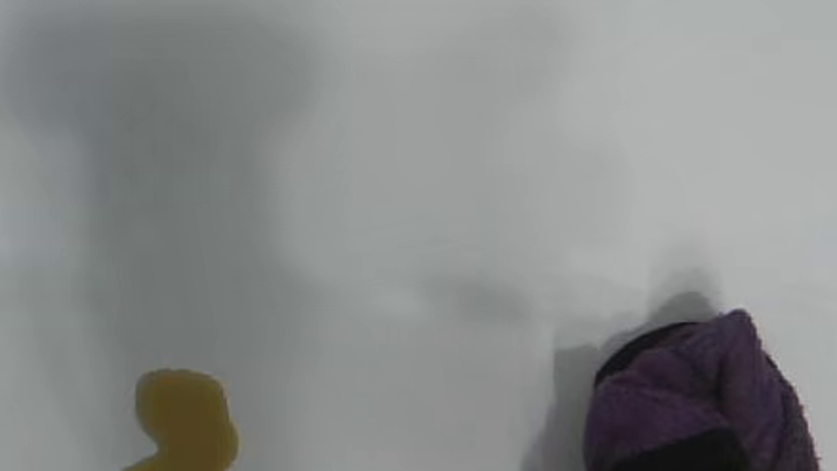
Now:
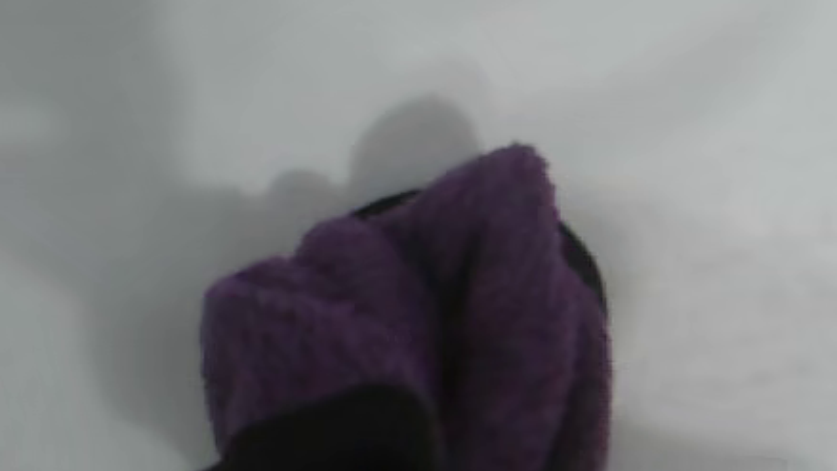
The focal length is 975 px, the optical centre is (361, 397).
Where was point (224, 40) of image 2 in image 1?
out of view
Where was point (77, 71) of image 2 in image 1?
out of view
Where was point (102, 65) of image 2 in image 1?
out of view
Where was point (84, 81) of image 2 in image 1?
out of view
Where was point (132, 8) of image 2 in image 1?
out of view
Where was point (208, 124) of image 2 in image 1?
out of view
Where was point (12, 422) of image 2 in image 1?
out of view
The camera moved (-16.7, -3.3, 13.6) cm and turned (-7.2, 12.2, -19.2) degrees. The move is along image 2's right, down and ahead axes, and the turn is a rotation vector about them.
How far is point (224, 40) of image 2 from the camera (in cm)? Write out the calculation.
In image 1: out of view, so can't triangulate
Estimated depth: about 13.4 cm
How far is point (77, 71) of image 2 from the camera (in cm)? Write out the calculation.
In image 1: out of view, so can't triangulate
Estimated depth: about 13.6 cm
